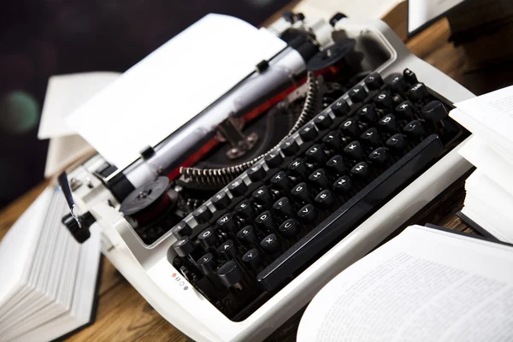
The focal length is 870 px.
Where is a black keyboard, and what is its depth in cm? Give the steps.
Location: (313, 190)
Endpoints: (195, 285), (439, 95)
Apparent size = sqrt((439 - 195)**2 + (285 - 95)**2) = 309 px
True size ~ 22.2 cm
Depth = focal length * true size / apparent size = 870 * 22.2 / 309 = 62.5 cm
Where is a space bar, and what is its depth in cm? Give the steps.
Location: (350, 213)
Endpoints: (263, 285), (439, 141)
Apparent size = sqrt((439 - 263)**2 + (285 - 141)**2) = 227 px
True size ~ 15.8 cm
Depth = focal length * true size / apparent size = 870 * 15.8 / 227 = 60.6 cm
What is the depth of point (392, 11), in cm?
82.8
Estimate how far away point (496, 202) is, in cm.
55.4
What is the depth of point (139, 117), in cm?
71.9
